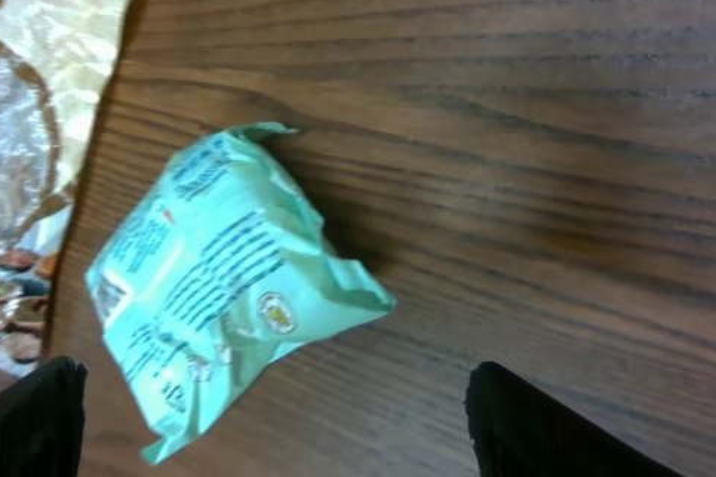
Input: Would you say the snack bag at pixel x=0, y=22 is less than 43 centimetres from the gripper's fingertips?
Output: Yep
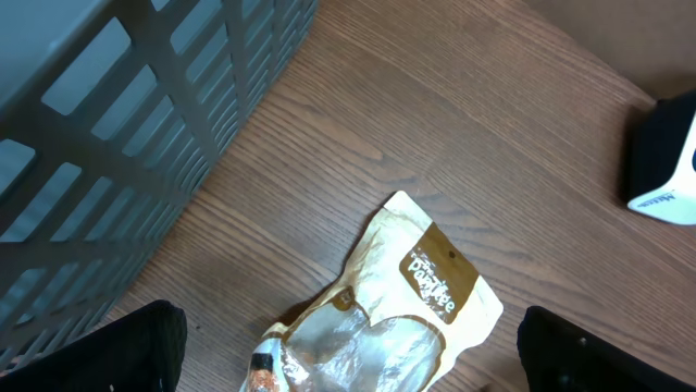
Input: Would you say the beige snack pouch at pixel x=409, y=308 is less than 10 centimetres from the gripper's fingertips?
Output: Nope
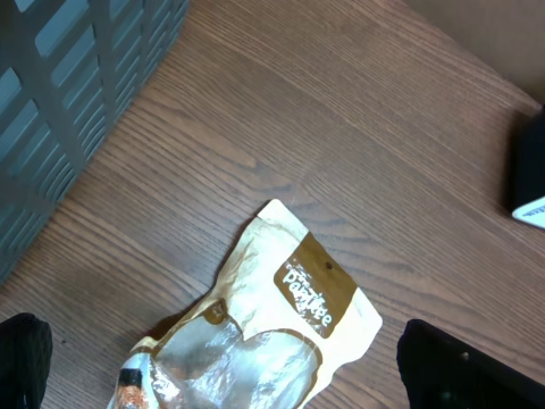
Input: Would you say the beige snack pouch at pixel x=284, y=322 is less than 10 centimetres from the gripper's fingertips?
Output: Nope
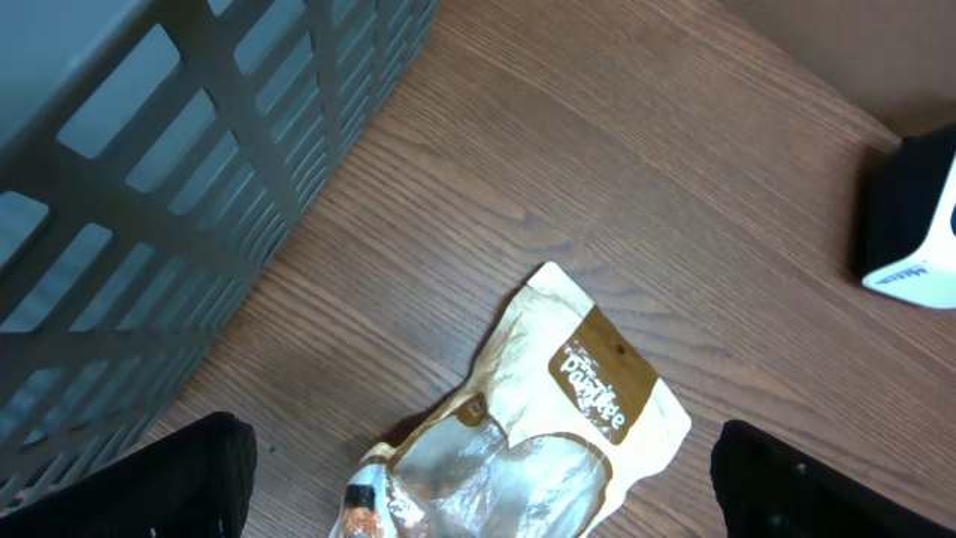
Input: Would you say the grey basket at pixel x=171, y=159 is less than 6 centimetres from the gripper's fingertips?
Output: Nope
